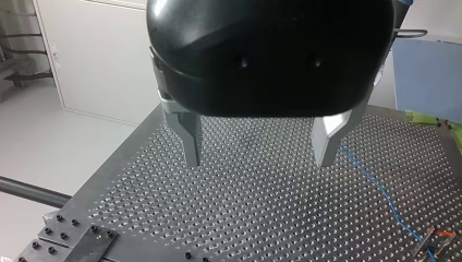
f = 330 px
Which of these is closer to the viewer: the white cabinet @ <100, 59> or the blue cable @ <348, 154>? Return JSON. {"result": "blue cable"}
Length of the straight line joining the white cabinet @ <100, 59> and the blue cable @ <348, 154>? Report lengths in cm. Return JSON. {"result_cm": 147.2}
